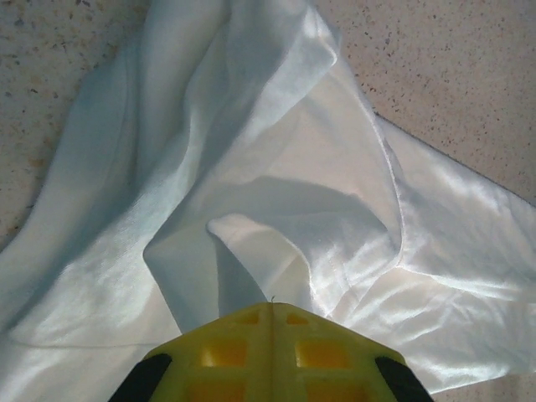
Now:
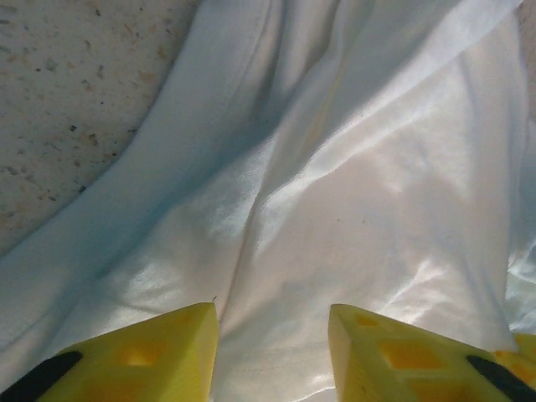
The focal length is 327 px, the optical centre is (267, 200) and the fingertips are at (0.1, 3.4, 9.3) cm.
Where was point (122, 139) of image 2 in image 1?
[22, 214]
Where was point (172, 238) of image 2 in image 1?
[71, 288]
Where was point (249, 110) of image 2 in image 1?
[125, 178]
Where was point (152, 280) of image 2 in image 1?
[57, 324]
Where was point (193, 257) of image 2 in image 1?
[90, 300]
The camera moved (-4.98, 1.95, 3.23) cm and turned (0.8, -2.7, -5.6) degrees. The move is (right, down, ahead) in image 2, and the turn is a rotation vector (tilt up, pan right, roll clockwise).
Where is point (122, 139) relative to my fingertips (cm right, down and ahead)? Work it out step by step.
Same point in image 1: (22, 214)
Lens distortion: small
Without the rotation = (22, 214) rotated by (-0.8, 2.7, 5.6) degrees = (45, 196)
Shift in x = 45 − 122 = -77 px
Pixels from centre = 45 − 267 = -222 px
Depth = (focal length × move right − pixels from centre × move ahead) / shift = (327 × (-4.98) − (-222) × 3.23) / (-77) = (-1628.46 − (-717.06)) / (-77) = -911.4 / (-77) = 11.8 cm
Right of the camera = (x − centre x) × depth / focal length = (122 − 267) × 11.8 / 327 = -5.2 cm
Down from the camera = (y − centre y) × depth / focal length = (139 − 200) × 11.8 / 327 = -2.2 cm
Offset = (right, down, depth) − fingertips = (-5.2, -2.2, 11.8) − (0.1, 3.4, 9.3) = (-5.3, -5.6, 2.5) cm
Between the fingers? no
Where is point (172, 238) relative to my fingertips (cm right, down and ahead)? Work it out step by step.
Same point in image 1: (71, 288)
Lens distortion: small
Without the rotation = (71, 288) rotated by (-0.8, 2.7, 5.6) degrees = (83, 272)
Shift in x = 83 − 172 = -89 px
Pixels from centre = 83 − 267 = -184 px
Depth = (focal length × move right − pixels from centre × move ahead) / shift = (327 × (-4.98) − (-184) × 3.23) / (-89) = (-1628.46 − (-594.32)) / (-89) = -1034.14 / (-89) = 11.6 cm
Right of the camera = (x − centre x) × depth / focal length = (172 − 267) × 11.6 / 327 = -3.4 cm
Down from the camera = (y − centre y) × depth / focal length = (238 − 200) × 11.6 / 327 = 1.3 cm
Offset = (right, down, depth) − fingertips = (-3.4, 1.3, 11.6) − (0.1, 3.4, 9.3) = (-3.5, -2.1, 2.3) cm
Between the fingers? no
